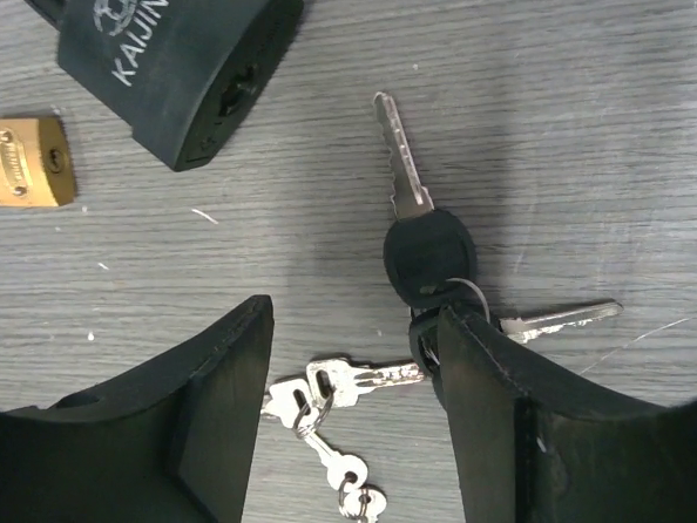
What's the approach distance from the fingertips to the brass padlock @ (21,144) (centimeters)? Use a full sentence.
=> Measured along the approach axis, the fingertips are short of the brass padlock @ (21,144) by 4.9 centimeters.
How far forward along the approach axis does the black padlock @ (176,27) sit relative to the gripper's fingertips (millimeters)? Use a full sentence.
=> Depth-wise, along the approach, the black padlock @ (176,27) lies in front of the fingers by 39 millimeters.
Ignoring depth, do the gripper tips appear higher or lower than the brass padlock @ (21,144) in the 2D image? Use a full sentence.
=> The gripper tips are lower in the 2D image.
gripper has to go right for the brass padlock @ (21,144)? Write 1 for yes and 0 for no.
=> 0
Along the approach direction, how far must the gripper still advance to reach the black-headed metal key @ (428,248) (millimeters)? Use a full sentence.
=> For the fingertips to be even with the black-headed metal key @ (428,248), the arm must advance 13 millimeters.
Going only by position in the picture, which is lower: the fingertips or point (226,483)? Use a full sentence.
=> Point (226,483) is lower in the picture.
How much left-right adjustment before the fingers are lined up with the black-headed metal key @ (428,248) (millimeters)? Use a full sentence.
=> To line the gripper up with the black-headed metal key @ (428,248), it needs to move 22 millimeters to the right.
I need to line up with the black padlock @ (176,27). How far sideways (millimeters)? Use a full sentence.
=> The lateral shift required before the jaws line up with the black padlock @ (176,27) is 43 millimeters to the left.
